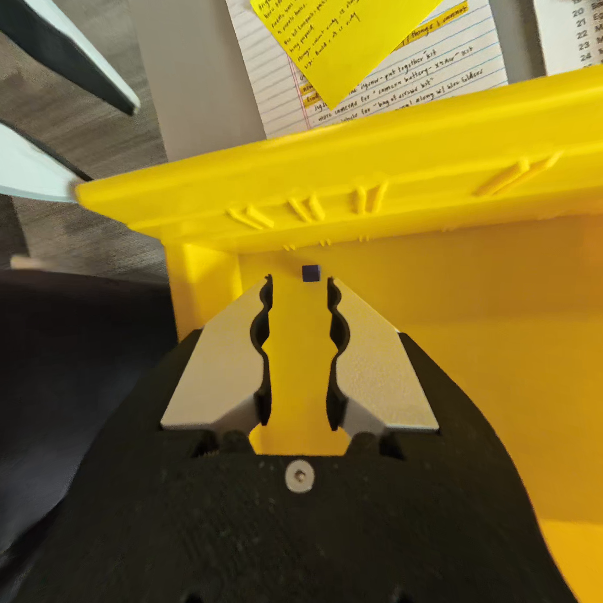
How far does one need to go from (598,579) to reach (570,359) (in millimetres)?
112

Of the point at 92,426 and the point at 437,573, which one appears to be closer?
the point at 437,573

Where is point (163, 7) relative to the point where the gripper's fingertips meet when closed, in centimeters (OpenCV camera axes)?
(-9.0, -17.6, 1.1)

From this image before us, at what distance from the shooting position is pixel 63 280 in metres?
0.256

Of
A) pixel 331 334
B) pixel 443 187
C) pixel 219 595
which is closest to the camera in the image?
pixel 219 595

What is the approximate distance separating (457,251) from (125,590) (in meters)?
0.177

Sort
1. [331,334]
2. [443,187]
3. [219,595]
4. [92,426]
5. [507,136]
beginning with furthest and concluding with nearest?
[92,426] > [331,334] > [443,187] > [507,136] > [219,595]

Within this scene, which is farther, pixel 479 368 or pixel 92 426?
pixel 92 426

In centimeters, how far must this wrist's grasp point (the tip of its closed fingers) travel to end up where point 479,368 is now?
12.1

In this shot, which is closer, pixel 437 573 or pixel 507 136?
pixel 437 573

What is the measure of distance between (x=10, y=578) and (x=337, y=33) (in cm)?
37.0

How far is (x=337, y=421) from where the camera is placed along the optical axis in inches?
3.02

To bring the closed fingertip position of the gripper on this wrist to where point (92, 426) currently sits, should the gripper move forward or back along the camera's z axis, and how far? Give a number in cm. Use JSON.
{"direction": "forward", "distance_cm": 6.0}

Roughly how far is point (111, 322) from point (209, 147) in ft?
0.672

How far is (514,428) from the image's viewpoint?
0.154 metres

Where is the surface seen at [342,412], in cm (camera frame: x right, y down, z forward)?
(1.2, 3.2, 7.3)

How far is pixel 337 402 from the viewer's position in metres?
0.073

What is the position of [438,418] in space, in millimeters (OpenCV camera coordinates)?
(35, 30, 64)

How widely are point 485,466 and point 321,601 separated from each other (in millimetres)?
42

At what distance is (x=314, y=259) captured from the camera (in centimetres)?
16.5

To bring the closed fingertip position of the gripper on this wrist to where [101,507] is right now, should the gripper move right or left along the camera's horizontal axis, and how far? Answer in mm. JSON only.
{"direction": "left", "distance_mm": 39}

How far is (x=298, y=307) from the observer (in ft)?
0.562

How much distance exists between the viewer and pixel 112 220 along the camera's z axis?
3.455 ft

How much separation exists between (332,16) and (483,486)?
219 mm

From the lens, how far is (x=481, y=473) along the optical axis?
5.4 centimetres

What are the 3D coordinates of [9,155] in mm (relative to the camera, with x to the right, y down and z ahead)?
(-78, -39, 68)

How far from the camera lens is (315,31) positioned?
14.6 centimetres
